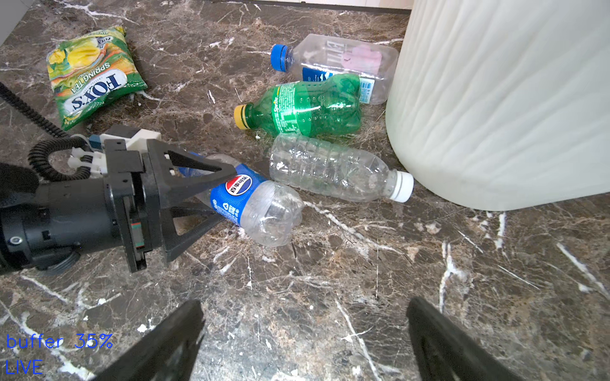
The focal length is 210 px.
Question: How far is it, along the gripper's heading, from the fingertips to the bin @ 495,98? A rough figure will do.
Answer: In the pointing direction, the distance still to close between the jaws and the bin @ 495,98 is 7 cm.

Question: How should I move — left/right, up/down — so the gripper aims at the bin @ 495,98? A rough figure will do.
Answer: Lining the jaws up with the bin @ 495,98 requires a translation of 11 cm to the right and 8 cm up.

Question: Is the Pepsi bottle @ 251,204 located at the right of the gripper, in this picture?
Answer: No

